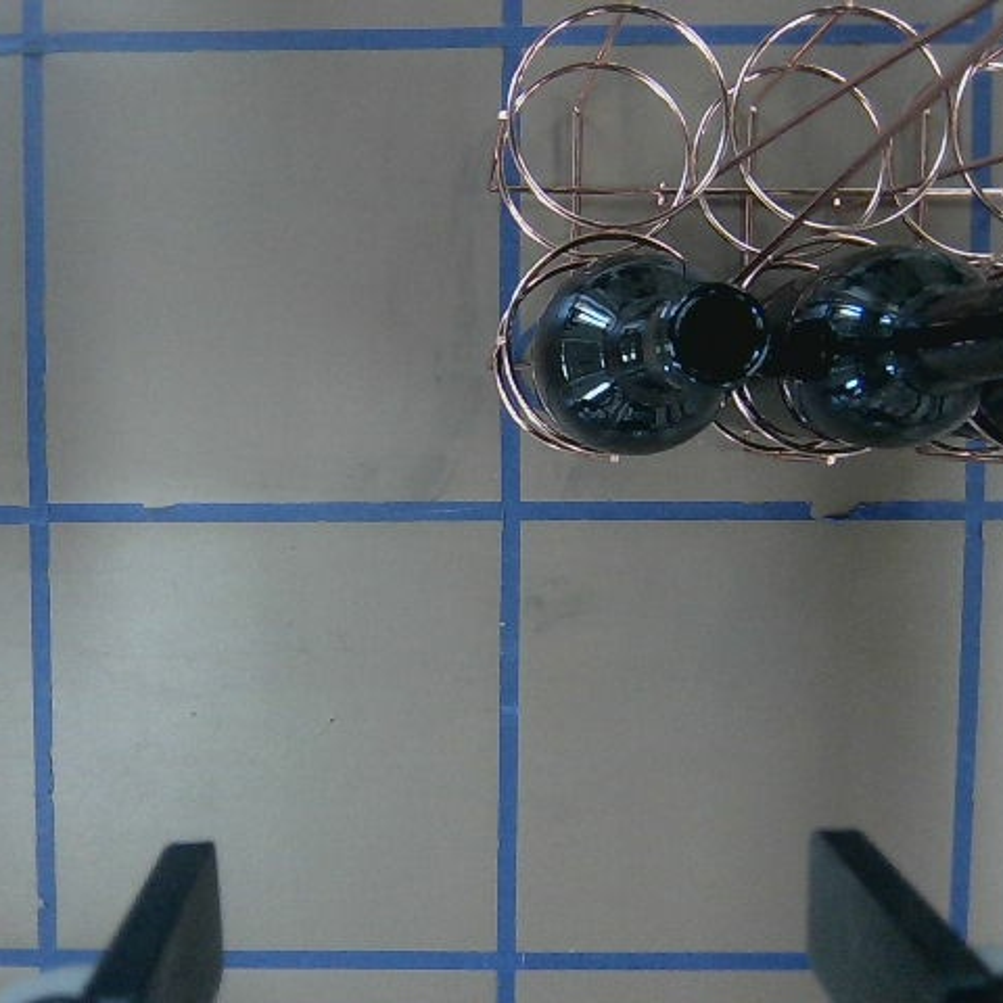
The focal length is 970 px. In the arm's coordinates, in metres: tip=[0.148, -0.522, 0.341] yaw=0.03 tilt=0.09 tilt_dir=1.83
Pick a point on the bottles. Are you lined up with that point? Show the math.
Bottles: at (630, 366)
Where the gripper would land: (476, 612)
Offset right in the image ≈ 0.046 m
Offset up in the image ≈ 0.099 m
Image right, in the arm's axes = (cos(yaw), sin(yaw)) = (cos(0.03), sin(0.03)) = (1.000, 0.030)
Image up, in the arm's axes = (-sin(yaw), cos(yaw)) = (-0.030, 1.000)
Move = offset right × image right + offset up × image up = 0.046 × (1.000, 0.030) + 0.099 × (-0.030, 1.000) = (0.043, 0.100) m
New position = tip + move = (0.148, -0.522) + (0.043, 0.100) = (0.191, -0.422) m
Length of the move = √(0.043² + 0.100²) = 0.109 m
Lined up (within 0.02 m)? 0.109 ≥ 0.02, so no
